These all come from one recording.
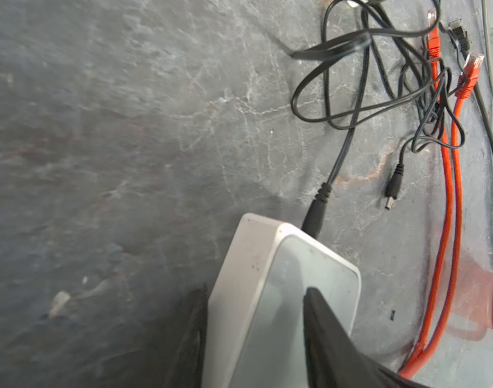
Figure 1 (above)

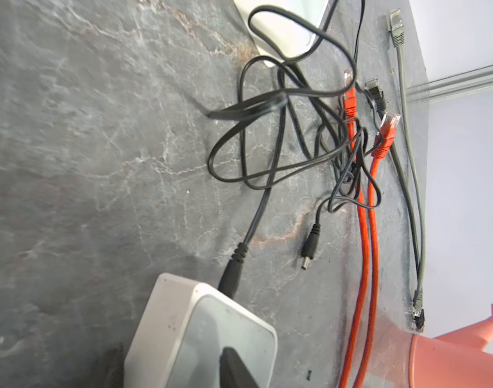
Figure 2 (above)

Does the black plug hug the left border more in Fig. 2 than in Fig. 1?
Yes.
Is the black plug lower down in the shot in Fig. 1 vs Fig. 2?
No.
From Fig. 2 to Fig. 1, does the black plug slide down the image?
No.
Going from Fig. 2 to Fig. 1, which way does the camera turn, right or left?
Left.
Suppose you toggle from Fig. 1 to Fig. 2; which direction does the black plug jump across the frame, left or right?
Left.
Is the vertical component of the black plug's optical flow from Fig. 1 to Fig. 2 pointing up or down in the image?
Down.
